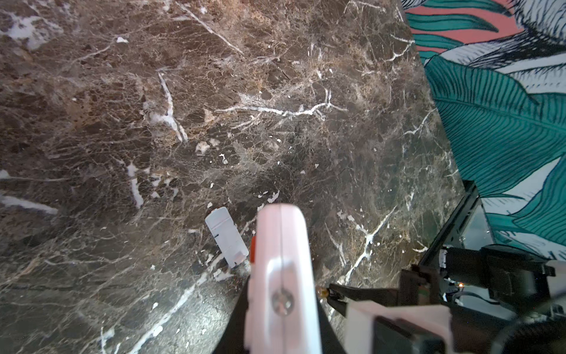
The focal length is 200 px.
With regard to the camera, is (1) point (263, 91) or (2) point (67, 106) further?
(1) point (263, 91)

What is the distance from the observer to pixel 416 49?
20.54 inches

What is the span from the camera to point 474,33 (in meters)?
0.484

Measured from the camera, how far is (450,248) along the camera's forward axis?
0.415 m

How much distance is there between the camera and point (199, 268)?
0.202m

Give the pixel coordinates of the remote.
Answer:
(281, 260)

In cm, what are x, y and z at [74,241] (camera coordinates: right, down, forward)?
(-16.4, 5.4, 16.0)

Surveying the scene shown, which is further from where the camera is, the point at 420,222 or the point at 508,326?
the point at 420,222

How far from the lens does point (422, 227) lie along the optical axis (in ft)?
1.369

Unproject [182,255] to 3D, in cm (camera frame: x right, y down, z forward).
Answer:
(-9.3, 7.8, 19.7)

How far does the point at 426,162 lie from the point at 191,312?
53.3 cm

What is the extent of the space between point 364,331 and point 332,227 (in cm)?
17.8

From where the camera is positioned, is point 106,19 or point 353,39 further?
point 353,39

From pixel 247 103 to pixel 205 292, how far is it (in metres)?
0.206

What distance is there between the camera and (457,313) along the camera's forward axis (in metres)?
0.161

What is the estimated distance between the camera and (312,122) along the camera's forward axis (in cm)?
30.5

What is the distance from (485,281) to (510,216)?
358 millimetres

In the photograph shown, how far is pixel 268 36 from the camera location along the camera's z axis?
28.6 centimetres
